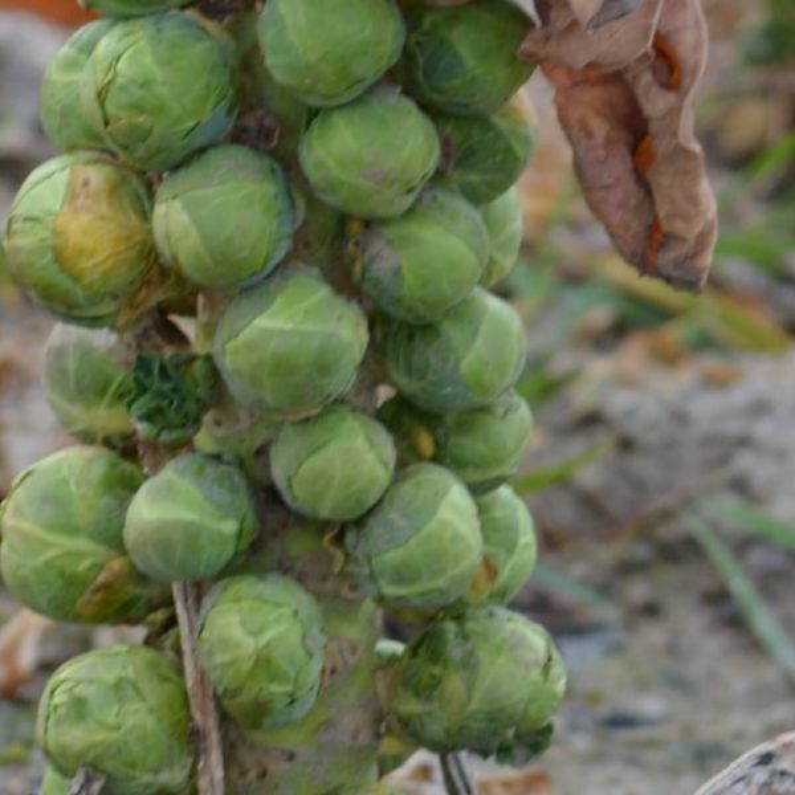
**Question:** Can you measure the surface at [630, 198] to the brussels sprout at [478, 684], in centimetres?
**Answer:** The distance is about 11.4 cm.

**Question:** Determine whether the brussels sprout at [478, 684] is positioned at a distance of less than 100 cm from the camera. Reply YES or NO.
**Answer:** YES

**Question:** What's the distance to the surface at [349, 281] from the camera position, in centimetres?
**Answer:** 66.0 cm or so.

